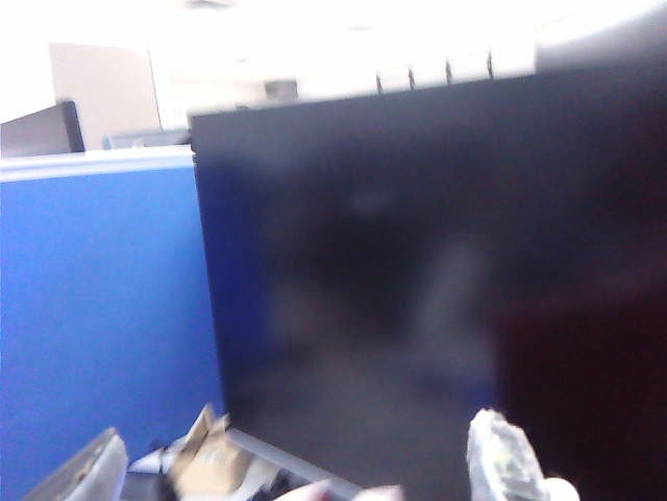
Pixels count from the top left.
Question: Out of pixel (74,53) and pixel (6,454), which is closer in? Return JSON.
Answer: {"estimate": "pixel (6,454)"}

Question: How far away from the viewer does pixel (116,159) sit, in centimetres? Return JSON.
Answer: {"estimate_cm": 65.9}

Question: distance camera pixel (431,197)
(in centimetres) Return JSON.
Answer: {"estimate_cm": 32.0}

Question: Checking: how far is pixel (571,183) from my camera right now, in centimetres? Return JSON.
Answer: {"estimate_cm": 26.7}

Question: How far into the scene is pixel (55,236), counting from the camera, in centimetres? Return JSON.
Answer: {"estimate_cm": 61.5}

Question: How far from the camera would you say pixel (57,327) is, in centimetres? Return JSON.
Answer: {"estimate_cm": 62.8}

Question: Determine the distance from pixel (116,159) to pixel (57,327). (in centimetres) Return JSON.
Answer: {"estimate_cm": 23.8}

